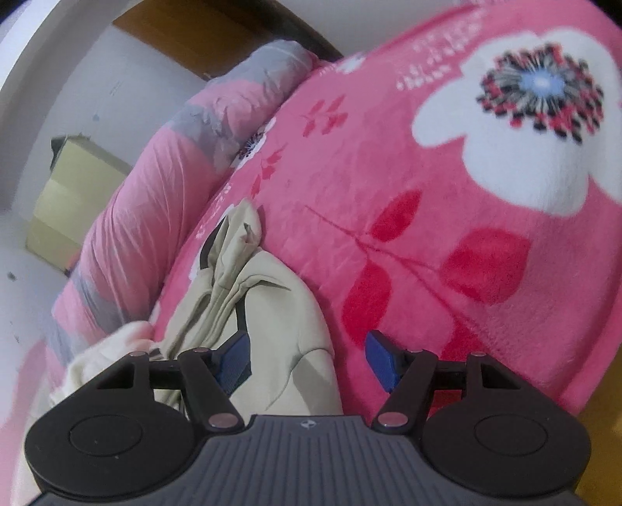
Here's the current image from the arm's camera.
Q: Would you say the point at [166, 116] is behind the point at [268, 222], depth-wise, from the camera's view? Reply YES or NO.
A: YES
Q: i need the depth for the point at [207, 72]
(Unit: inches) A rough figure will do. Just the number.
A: 73
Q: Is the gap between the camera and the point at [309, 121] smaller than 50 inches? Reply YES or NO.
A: YES
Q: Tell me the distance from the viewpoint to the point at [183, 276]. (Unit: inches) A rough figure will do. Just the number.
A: 28
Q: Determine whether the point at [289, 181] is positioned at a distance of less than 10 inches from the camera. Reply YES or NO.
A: NO
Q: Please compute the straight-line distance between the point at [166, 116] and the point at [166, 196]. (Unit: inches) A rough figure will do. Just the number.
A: 78
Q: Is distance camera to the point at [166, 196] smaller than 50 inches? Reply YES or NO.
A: YES
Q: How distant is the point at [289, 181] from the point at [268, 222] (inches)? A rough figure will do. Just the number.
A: 3
